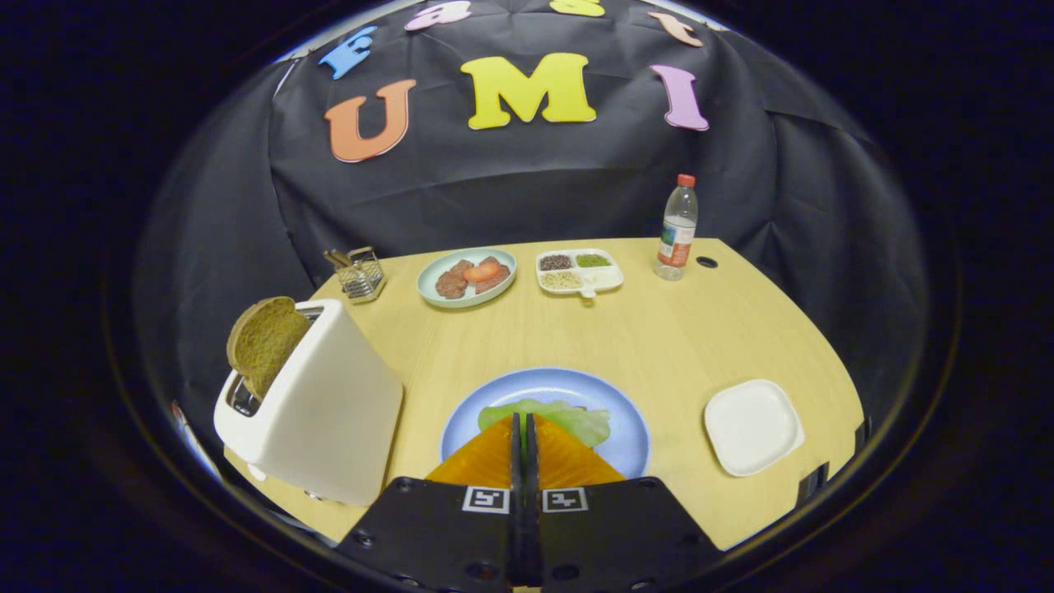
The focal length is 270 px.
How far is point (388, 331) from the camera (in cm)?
40.6
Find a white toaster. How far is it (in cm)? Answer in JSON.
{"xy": [346, 429], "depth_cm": 16.1}
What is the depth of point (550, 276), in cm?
49.9
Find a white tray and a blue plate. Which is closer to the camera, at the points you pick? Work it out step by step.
White tray: pixel (602, 278), depth: about 47.7 cm
Blue plate: pixel (547, 384), depth: about 29.1 cm
Depths: 29.1 < 47.7
Answer: blue plate
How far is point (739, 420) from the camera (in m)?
0.21
